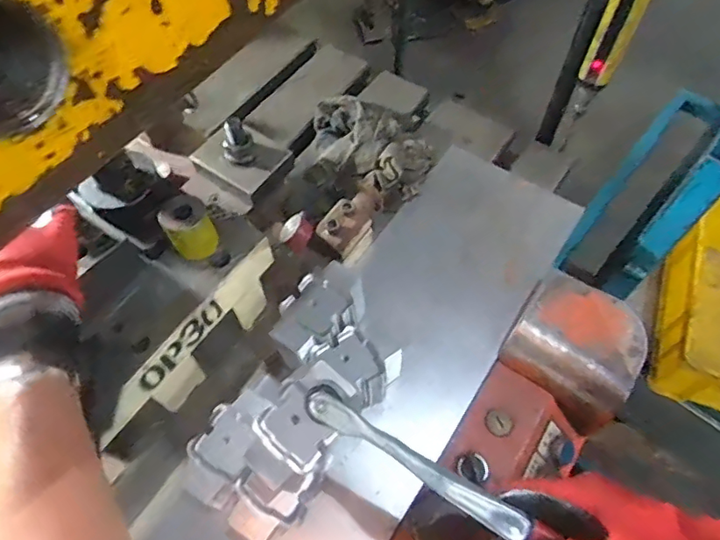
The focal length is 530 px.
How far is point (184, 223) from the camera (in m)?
0.461
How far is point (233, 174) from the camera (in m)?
0.609
